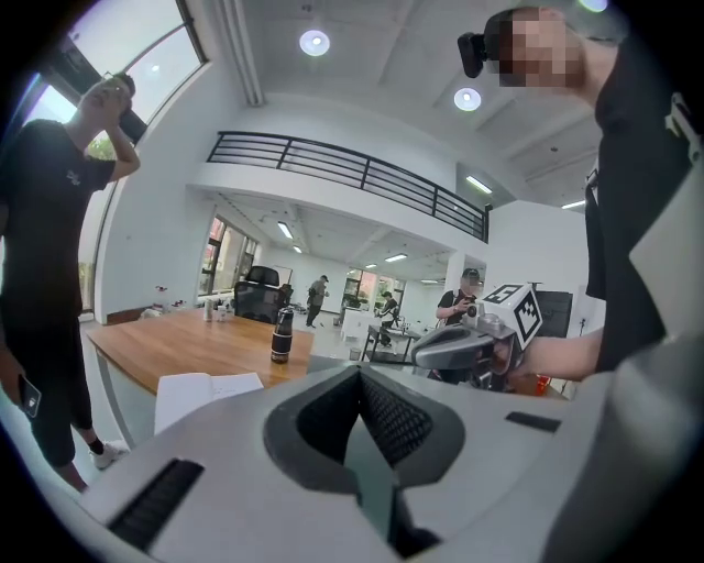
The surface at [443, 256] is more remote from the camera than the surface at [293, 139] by 1.75 meters.
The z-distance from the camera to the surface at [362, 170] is 2.78 meters.
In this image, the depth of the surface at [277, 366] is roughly 0.68 meters.
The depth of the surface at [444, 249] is 3.09 meters.
